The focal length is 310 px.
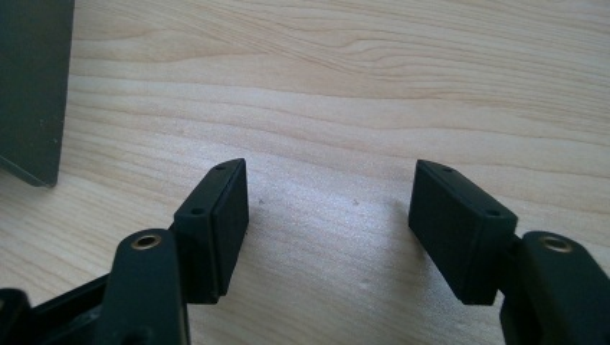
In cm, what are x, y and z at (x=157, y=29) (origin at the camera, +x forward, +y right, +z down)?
(15.4, -7.3, -7.1)

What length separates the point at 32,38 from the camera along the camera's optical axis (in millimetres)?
116

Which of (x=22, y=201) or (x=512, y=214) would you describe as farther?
(x=22, y=201)

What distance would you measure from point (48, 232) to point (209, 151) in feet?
0.190

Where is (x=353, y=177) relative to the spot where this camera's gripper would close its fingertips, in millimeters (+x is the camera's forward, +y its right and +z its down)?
(1, 9, -5)

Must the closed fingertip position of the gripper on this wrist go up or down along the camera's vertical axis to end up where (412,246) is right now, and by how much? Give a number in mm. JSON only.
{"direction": "down", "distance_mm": 18}

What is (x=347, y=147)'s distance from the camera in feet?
0.394

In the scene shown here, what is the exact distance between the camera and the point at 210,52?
14.6 cm

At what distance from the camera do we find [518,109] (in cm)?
13.1

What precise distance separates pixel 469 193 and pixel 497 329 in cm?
4.6

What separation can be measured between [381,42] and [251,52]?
6.3 cm

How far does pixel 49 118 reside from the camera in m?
0.119

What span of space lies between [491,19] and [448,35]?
0.093ft

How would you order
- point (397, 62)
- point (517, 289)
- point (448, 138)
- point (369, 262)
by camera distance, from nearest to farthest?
point (517, 289), point (369, 262), point (448, 138), point (397, 62)

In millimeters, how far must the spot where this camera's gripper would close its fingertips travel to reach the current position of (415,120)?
48

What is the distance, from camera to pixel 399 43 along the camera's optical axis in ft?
0.493

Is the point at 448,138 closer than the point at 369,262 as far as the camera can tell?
No

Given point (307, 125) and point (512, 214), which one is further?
point (307, 125)

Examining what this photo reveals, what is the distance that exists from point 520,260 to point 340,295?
0.049m

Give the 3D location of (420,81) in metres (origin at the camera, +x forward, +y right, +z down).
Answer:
(0.138, 0.051, -0.040)

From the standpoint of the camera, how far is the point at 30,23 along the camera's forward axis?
11.8cm

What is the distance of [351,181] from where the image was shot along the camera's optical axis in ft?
0.370

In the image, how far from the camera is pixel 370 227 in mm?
104

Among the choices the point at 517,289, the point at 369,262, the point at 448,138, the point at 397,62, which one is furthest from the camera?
the point at 397,62

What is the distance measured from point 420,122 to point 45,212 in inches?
5.56

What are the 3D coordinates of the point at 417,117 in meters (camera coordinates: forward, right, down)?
(0.128, 0.046, -0.023)

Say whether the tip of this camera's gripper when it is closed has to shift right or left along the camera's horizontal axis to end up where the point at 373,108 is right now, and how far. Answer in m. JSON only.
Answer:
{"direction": "right", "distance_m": 0.020}
